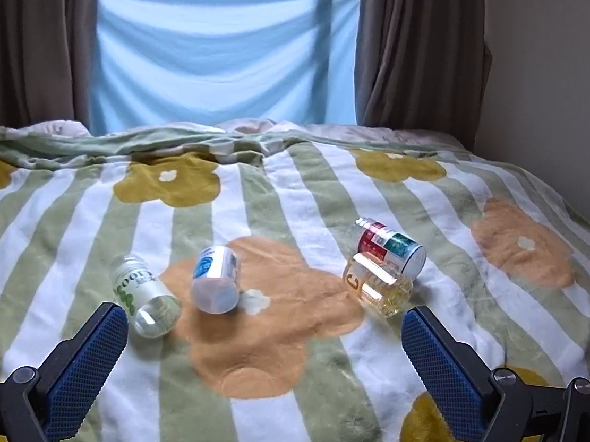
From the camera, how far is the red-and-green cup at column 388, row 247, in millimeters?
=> Around 467 millimeters.
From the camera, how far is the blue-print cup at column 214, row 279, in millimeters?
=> Around 395 millimeters.
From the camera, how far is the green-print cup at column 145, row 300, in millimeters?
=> Around 349 millimeters.
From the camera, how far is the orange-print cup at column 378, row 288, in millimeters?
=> Around 402 millimeters.
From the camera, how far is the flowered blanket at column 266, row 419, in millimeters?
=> Around 279 millimeters.
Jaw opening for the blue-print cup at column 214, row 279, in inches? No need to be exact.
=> 2 inches, roughly.
